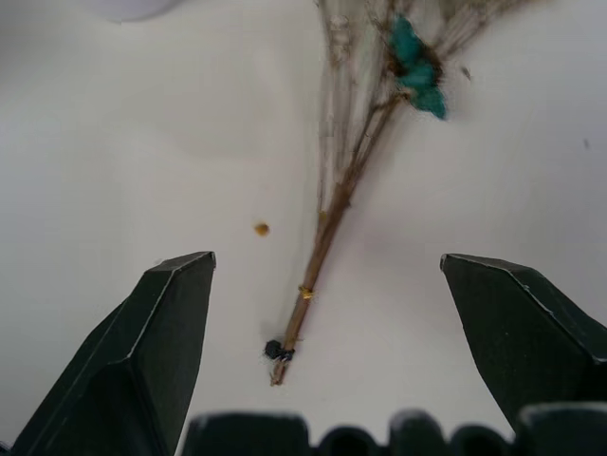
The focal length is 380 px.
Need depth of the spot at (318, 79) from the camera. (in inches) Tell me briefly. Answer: In camera coordinates, the spot at (318, 79) has a depth of 7.9 inches.
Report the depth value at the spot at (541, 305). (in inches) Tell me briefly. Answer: In camera coordinates, the spot at (541, 305) has a depth of 2.7 inches.
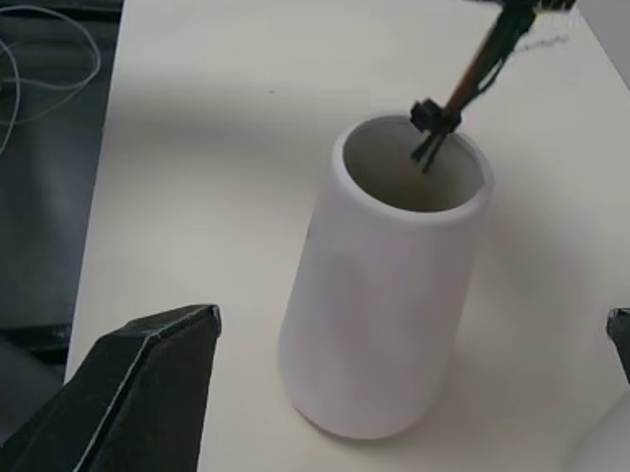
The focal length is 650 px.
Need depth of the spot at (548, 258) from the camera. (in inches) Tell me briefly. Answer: In camera coordinates, the spot at (548, 258) has a depth of 15.1 inches.
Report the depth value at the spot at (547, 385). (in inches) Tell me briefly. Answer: In camera coordinates, the spot at (547, 385) has a depth of 12.8 inches.
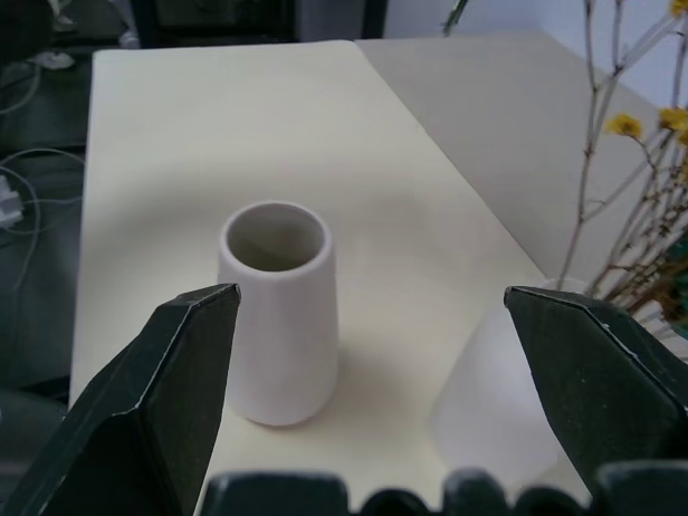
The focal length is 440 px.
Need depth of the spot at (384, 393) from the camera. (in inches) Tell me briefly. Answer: In camera coordinates, the spot at (384, 393) has a depth of 12.4 inches.
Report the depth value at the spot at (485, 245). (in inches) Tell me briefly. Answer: In camera coordinates, the spot at (485, 245) has a depth of 17.2 inches.
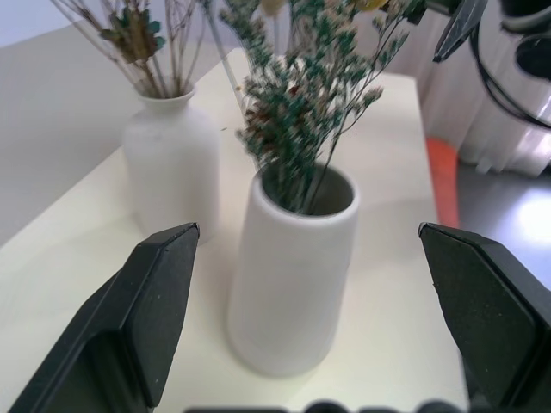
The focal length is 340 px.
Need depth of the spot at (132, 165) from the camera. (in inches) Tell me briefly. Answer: In camera coordinates, the spot at (132, 165) has a depth of 10.4 inches.
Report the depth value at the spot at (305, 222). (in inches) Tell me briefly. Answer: In camera coordinates, the spot at (305, 222) has a depth of 6.4 inches.
